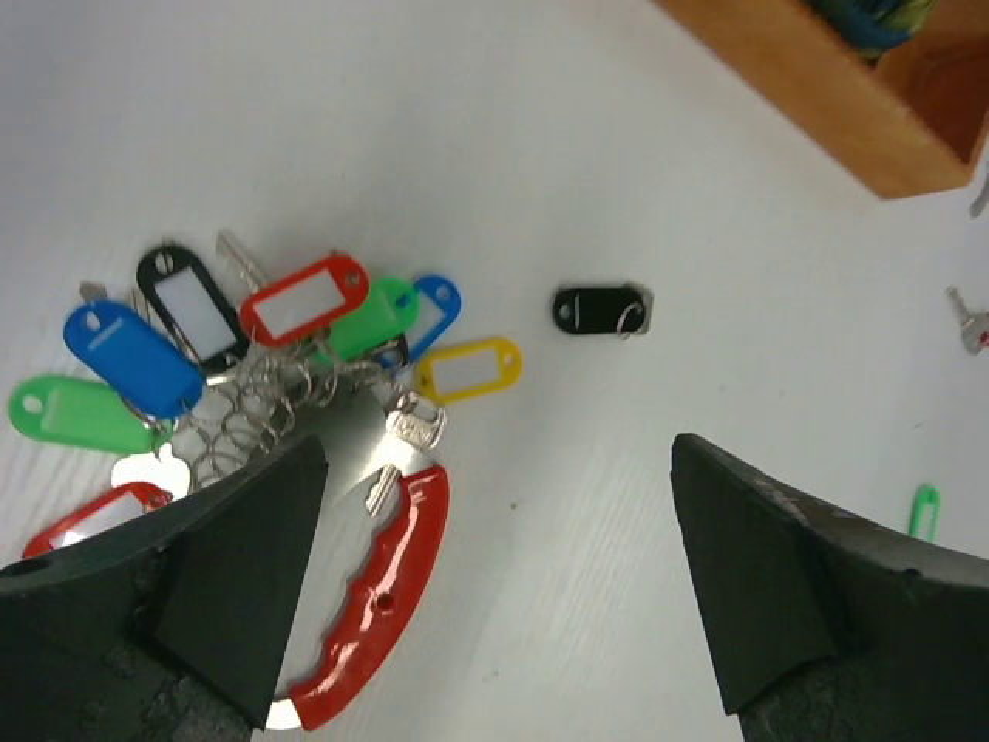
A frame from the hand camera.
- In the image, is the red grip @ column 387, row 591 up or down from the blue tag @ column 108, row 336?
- down
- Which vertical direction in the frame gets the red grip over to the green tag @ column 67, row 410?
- up
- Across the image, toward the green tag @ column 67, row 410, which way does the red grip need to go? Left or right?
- left
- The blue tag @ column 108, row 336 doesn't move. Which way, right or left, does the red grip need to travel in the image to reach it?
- left
